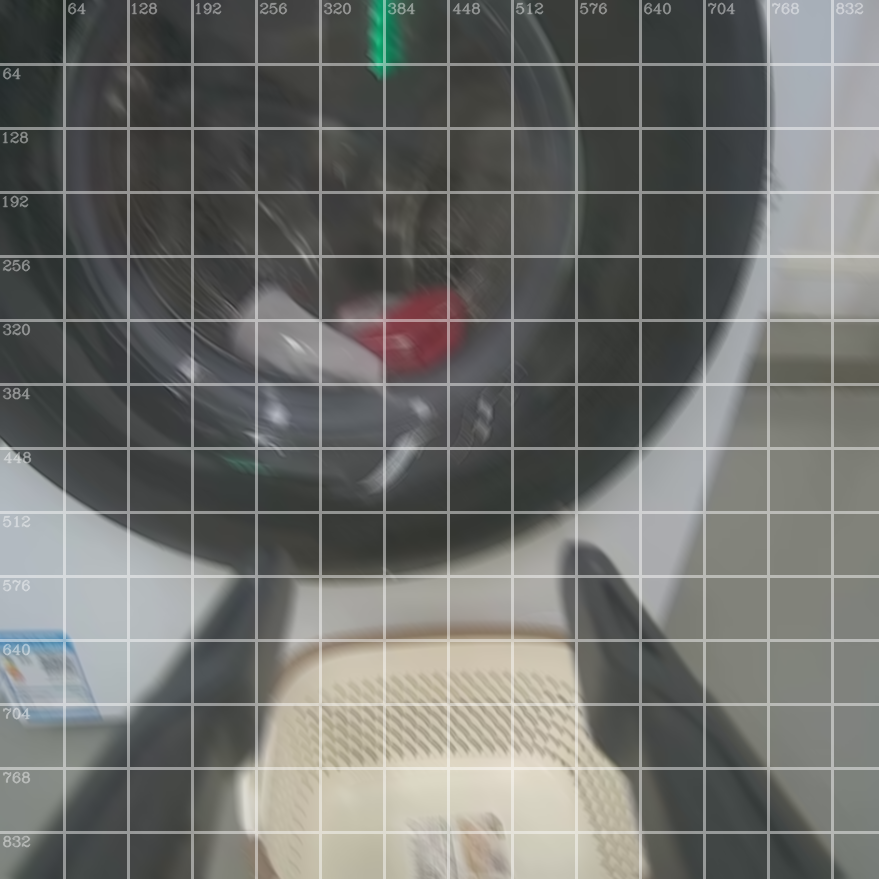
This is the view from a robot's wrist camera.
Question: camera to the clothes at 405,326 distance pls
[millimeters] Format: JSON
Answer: {"answer_mm": 516}

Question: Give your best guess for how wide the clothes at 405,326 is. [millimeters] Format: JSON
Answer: {"answer_mm": 87}

